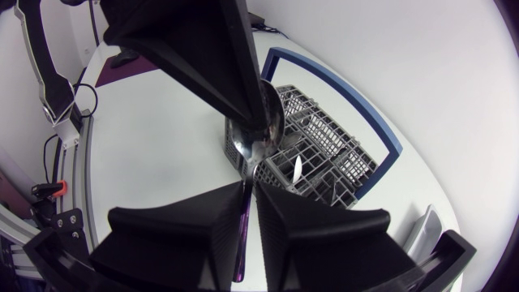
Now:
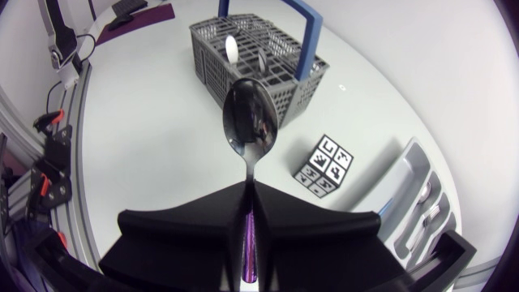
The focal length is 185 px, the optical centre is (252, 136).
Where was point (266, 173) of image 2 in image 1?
hidden
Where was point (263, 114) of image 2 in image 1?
moved
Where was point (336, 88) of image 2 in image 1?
hidden
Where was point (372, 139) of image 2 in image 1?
[395, 211]
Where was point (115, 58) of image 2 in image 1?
[120, 112]
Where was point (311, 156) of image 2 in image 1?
hidden
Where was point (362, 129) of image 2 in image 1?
[387, 203]
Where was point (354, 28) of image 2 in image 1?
[374, 81]
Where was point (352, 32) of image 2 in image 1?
[372, 84]
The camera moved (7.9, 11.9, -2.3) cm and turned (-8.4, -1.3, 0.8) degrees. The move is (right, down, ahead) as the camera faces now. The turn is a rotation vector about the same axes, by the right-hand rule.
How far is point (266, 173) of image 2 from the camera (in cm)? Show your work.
Same point in image 1: hidden, so can't triangulate
Depth ~ 28.3 cm
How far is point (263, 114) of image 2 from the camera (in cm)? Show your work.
Same point in image 1: it moved, so can't triangulate
Depth ~ 8.5 cm
